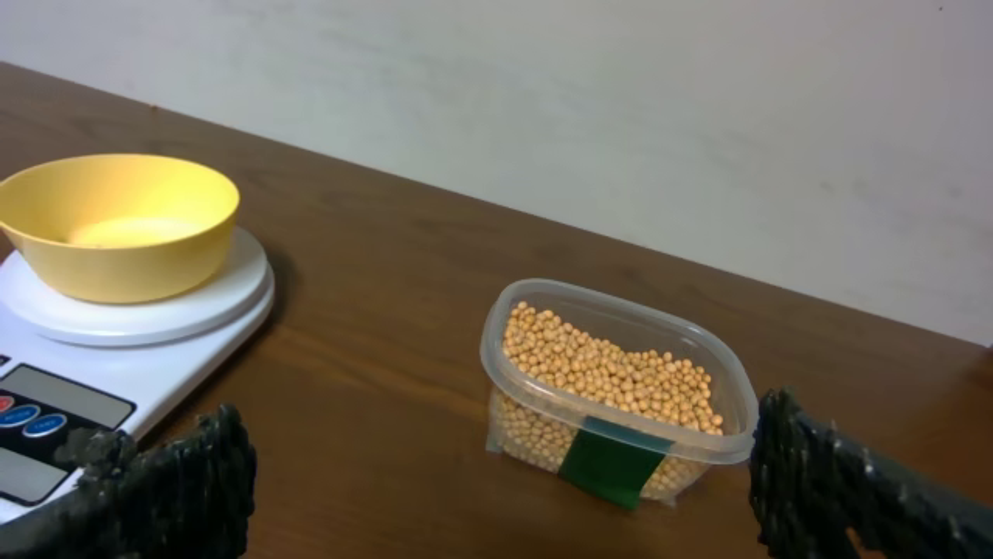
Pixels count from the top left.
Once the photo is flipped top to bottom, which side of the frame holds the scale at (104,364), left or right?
left

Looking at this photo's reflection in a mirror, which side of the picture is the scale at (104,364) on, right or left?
right

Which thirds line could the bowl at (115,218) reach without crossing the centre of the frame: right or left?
left

